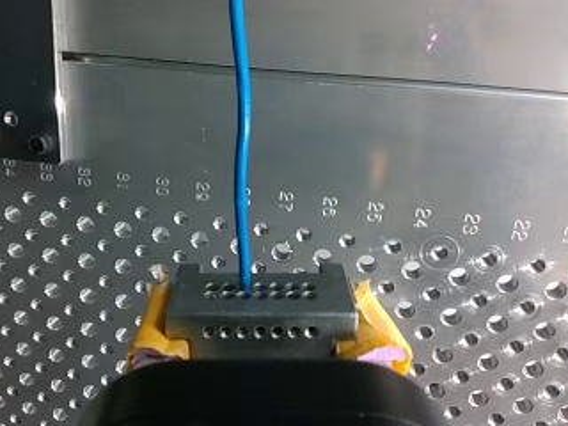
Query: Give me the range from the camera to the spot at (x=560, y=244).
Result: Around 9.1 inches.
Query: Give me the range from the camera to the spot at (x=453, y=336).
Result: Around 9.9 inches.
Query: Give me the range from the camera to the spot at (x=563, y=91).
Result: Around 8.4 inches.
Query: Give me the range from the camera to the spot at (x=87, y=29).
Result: Around 9.2 inches.
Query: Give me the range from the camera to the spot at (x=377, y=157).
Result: Around 9.2 inches.
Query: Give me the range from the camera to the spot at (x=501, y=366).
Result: Around 9.9 inches.
